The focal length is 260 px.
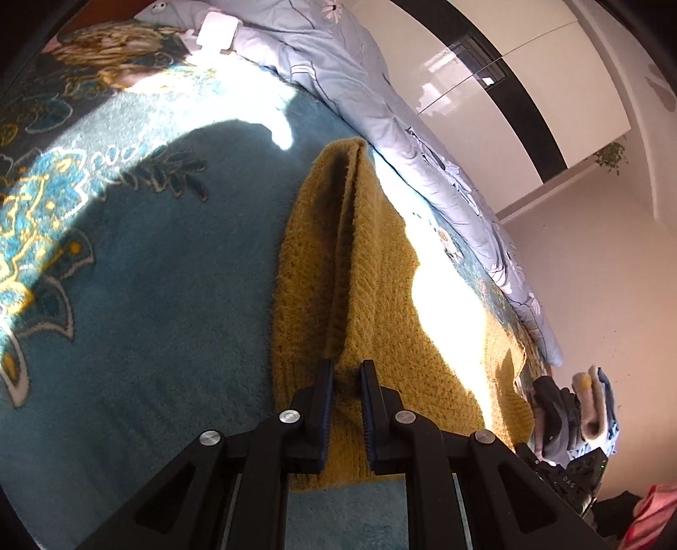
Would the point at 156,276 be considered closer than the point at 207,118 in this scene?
Yes

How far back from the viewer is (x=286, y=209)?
0.21 metres

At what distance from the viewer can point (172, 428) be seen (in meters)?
0.09

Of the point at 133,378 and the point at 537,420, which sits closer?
the point at 133,378

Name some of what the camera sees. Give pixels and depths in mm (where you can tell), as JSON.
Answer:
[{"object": "mustard-yellow knit sweater", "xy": [360, 262], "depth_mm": 159}, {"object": "light blue flowered duvet", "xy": [339, 64]}, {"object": "teal floral blanket", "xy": [148, 275], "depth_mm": 112}]

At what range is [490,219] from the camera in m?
1.06

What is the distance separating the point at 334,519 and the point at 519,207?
156.23 inches

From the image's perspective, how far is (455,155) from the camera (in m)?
1.53

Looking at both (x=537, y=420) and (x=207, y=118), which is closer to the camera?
(x=207, y=118)

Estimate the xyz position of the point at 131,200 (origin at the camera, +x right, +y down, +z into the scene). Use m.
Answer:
(-0.134, -0.062, 0.116)

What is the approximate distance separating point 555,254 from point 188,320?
3.28 meters

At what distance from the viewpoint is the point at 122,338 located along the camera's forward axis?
0.09 m

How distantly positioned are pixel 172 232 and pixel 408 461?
0.17 metres

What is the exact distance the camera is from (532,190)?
154.9cm

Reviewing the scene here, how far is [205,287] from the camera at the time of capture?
0.13 m

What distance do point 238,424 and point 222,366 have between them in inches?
1.23

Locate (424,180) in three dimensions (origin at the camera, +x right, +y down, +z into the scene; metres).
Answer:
(0.169, -0.243, 0.480)

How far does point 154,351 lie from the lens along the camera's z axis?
0.331 feet
